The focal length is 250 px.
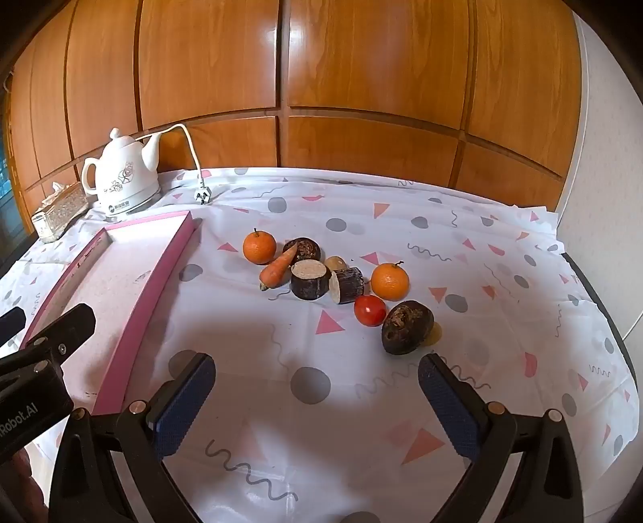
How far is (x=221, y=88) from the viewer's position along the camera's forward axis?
0.373m

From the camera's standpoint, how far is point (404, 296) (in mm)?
242

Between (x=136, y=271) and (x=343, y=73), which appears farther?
(x=343, y=73)

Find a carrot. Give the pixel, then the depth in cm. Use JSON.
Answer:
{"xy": [278, 268], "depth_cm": 24.8}

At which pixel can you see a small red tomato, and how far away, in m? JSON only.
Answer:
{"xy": [369, 310], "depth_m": 0.213}

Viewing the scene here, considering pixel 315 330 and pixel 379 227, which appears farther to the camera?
pixel 379 227

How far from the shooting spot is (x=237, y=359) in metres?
0.185

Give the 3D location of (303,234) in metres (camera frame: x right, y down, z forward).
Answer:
(-0.016, -0.062, 0.333)

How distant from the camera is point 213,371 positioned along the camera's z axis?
4.04 inches

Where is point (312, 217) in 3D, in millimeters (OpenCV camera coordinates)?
(-5, -97, 369)

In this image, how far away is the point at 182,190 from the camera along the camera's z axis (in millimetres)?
463

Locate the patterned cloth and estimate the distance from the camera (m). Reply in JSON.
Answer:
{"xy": [322, 402], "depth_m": 0.162}

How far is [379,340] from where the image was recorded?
0.208 m

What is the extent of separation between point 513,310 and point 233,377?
0.319 metres

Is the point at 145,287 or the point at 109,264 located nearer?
the point at 145,287

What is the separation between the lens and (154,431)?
0.054m

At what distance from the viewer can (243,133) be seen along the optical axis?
445 millimetres

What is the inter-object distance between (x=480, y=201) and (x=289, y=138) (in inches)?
17.57

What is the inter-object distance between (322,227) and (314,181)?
182 millimetres

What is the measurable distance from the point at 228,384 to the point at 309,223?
254 millimetres

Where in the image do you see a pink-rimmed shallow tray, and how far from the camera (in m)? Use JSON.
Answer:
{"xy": [157, 278], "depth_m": 0.219}
